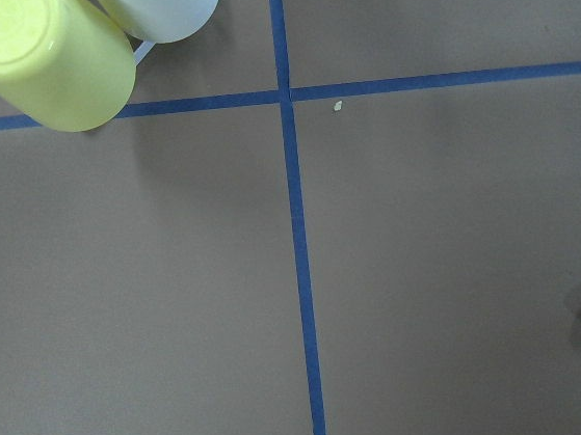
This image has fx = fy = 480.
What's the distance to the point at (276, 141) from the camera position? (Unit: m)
Roughly 0.366 m.
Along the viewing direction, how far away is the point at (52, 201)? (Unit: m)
Roughly 0.362 m.
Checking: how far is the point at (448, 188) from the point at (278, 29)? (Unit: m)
Roughly 0.176 m.
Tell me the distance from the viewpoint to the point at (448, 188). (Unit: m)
Roughly 0.369 m.
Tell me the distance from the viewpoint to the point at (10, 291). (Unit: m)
Roughly 0.361 m.
